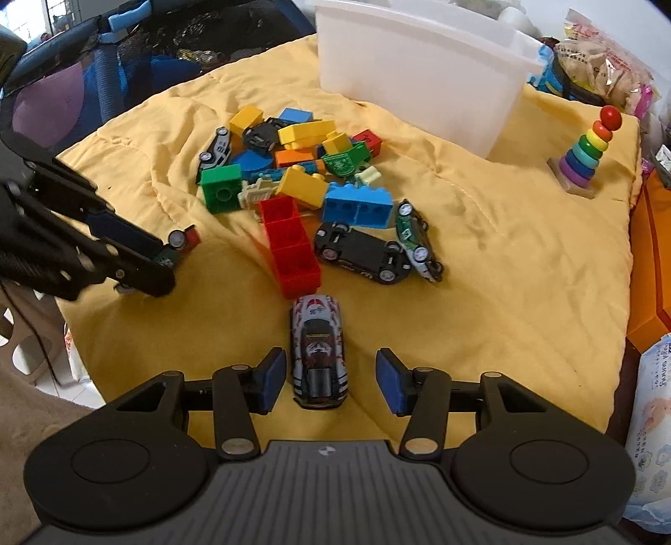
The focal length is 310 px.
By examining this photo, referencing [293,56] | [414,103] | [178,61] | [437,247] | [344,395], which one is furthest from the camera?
[178,61]

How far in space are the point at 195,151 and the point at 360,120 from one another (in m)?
0.166

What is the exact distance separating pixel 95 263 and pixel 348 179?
18.4 cm

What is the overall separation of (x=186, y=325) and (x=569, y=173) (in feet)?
1.344

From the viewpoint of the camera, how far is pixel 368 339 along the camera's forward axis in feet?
0.577

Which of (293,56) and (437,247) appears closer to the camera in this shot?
(437,247)

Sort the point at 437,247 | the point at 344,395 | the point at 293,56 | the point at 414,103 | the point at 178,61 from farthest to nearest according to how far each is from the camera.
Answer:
the point at 178,61, the point at 293,56, the point at 414,103, the point at 437,247, the point at 344,395

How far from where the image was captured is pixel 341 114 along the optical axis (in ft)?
0.964

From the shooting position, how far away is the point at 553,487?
0.038 m

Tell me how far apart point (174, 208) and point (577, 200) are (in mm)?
406

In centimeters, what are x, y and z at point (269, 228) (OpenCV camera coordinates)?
(-4.0, -3.5, 18.9)

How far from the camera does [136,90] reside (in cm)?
37.7

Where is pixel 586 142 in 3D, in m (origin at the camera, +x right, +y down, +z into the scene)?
(0.286, -0.161, 0.242)

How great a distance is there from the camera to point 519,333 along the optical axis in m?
0.181

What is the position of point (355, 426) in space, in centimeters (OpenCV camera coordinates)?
(1.1, 7.7, 15.7)

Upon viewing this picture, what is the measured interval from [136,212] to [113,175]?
75mm

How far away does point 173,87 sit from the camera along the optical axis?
31.5 centimetres

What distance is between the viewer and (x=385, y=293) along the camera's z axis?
0.627 feet

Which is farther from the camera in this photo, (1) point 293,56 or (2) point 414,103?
(1) point 293,56

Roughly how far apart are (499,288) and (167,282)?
0.217m

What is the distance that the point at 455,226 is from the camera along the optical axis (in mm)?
223

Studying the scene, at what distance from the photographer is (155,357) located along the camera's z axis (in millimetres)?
159

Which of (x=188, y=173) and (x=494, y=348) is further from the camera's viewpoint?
(x=188, y=173)
